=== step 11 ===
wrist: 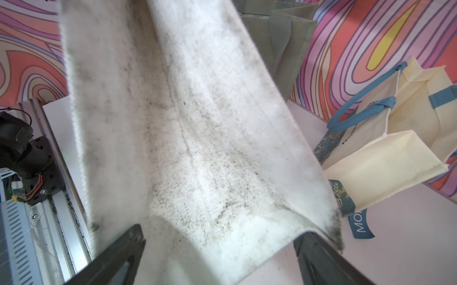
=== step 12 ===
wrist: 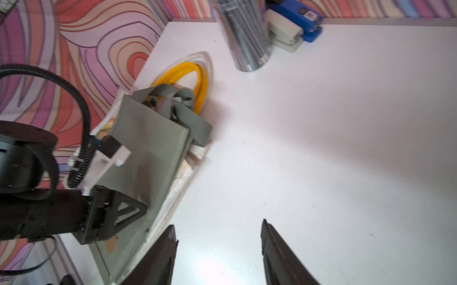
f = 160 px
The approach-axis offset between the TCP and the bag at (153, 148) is 0.231 meters.
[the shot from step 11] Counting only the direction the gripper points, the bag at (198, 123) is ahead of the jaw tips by 0.056 meters.
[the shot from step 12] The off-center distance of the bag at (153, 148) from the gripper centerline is 0.144 meters left.
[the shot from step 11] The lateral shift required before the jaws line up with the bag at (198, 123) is 0.019 meters left.
